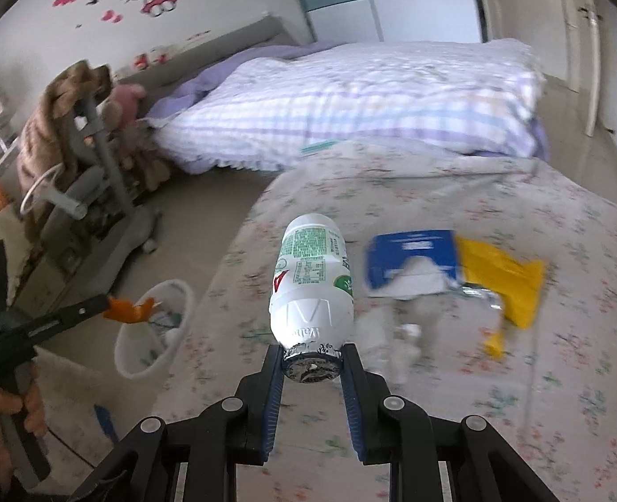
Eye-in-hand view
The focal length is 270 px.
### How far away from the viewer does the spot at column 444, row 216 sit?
About 32.4 centimeters.

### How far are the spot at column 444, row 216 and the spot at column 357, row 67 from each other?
About 59.1 centimeters.

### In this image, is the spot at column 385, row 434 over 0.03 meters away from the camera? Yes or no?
Yes.

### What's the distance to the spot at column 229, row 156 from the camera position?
About 81.7 centimeters.

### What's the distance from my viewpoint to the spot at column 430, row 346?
About 22.3 centimeters.

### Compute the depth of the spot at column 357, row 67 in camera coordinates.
About 65.5 centimeters.

